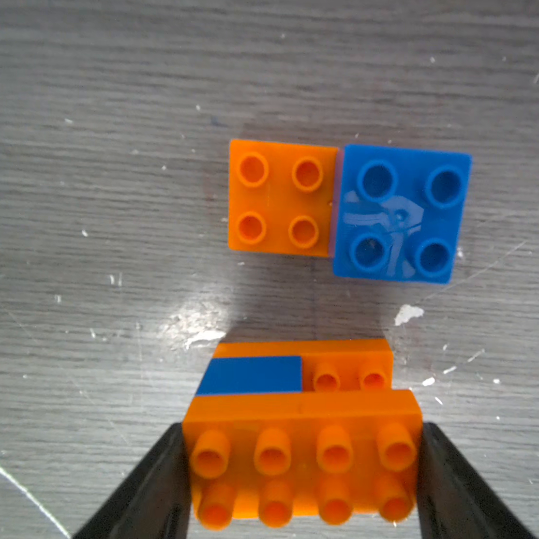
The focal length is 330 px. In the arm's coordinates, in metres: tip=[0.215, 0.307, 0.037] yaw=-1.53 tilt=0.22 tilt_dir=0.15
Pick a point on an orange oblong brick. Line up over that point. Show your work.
Orange oblong brick: pixel (305, 464)
Going straight down, the gripper lands at: (314, 438)
Offset right in the picture: about -0.002 m
Offset up in the picture: about 0.000 m
Picture right, in the arm's axes = (cos(yaw), sin(yaw)) = (cos(-1.53), sin(-1.53)) = (0.041, -0.999)
Picture up, in the arm's axes = (-sin(yaw), cos(yaw)) = (0.999, 0.041)
Move = offset right * picture right + offset up * picture up = -0.002 * (0.041, -0.999) + 0.000 * (0.999, 0.041) = (0.000, 0.002) m
Target = tip + move = (0.215, 0.307) + (0.000, 0.002) = (0.215, 0.309) m
Length of the move = sqrt(0.000^2 + 0.002^2) = 0.002 m
Lined up to begin with (within 0.02 m)? 0.002 < 0.02, so yes
